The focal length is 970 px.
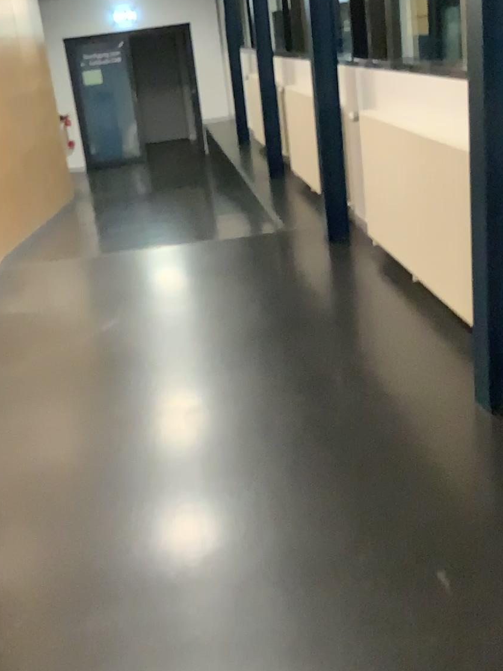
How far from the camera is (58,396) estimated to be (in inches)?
164

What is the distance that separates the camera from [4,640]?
245 cm

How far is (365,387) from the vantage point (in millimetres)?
3866

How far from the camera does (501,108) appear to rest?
3.16 meters

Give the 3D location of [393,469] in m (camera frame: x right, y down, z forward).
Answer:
(0.46, 0.44, 3.15)

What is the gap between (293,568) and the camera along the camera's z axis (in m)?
2.63

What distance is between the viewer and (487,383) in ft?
11.3

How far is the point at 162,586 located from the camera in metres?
2.61

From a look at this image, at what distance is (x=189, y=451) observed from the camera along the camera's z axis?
3.46 meters

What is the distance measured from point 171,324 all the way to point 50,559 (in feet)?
7.44

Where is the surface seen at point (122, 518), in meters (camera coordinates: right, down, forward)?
(-0.41, 0.58, 3.03)

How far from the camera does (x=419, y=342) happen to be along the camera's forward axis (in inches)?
172

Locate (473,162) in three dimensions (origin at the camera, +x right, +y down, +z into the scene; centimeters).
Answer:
(73, -57, 324)
